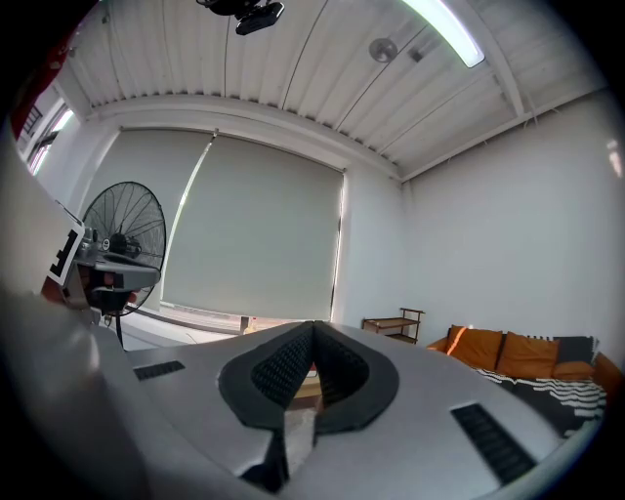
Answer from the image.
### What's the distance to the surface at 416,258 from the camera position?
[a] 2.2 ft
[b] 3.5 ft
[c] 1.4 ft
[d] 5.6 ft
d

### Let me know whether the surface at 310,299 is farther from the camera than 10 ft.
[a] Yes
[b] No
b

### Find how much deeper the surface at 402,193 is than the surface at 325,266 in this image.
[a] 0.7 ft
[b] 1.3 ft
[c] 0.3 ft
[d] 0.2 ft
b

